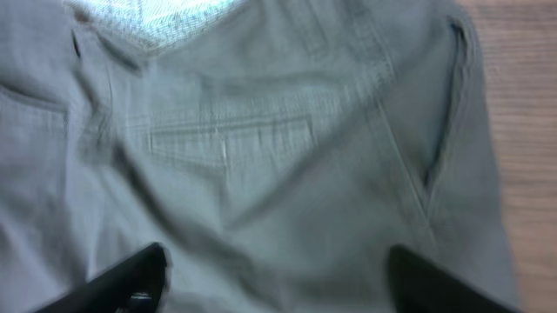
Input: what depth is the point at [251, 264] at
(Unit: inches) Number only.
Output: 8.7
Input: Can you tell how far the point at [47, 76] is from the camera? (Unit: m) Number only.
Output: 0.282
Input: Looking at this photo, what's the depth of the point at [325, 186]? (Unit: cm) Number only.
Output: 19.8
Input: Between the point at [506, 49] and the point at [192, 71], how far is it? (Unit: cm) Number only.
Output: 20.8
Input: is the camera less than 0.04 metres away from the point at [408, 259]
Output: no
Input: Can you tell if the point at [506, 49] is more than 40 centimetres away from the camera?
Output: no
